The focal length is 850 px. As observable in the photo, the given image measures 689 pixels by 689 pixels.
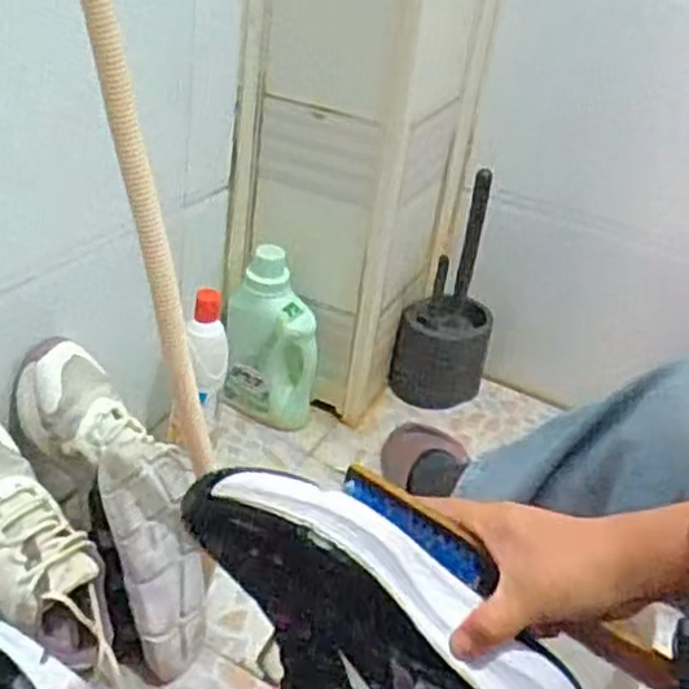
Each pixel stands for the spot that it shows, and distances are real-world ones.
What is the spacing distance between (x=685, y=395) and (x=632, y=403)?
0.05 metres

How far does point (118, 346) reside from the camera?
0.91m

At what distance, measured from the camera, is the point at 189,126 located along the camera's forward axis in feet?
3.42

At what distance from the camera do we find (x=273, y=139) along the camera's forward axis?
100.6 cm

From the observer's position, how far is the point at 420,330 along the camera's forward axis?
1176mm

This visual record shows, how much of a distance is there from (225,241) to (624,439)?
0.57 metres

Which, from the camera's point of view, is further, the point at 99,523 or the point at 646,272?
the point at 646,272

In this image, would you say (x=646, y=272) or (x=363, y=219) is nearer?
(x=363, y=219)

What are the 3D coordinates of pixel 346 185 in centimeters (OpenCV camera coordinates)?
(0.2, -19.6, 102.9)

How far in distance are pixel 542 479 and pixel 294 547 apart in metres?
0.33

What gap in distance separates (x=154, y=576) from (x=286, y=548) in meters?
0.33

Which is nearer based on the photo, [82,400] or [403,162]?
[82,400]

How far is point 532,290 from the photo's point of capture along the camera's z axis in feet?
4.18

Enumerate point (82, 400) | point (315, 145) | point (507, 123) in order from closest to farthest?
1. point (82, 400)
2. point (315, 145)
3. point (507, 123)

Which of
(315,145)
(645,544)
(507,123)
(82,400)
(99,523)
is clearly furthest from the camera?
(507,123)

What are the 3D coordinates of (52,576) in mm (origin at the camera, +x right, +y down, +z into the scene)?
(-243, 192, 711)

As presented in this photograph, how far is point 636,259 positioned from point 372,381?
0.41m

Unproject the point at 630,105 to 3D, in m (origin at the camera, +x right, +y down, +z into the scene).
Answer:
(0.369, -0.310, 1.089)

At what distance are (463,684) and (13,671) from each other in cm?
38.3

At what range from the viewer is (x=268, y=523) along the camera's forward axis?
474mm

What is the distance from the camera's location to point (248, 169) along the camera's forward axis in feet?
3.37

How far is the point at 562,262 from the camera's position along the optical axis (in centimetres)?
123.9

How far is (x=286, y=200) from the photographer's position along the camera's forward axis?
1.04m
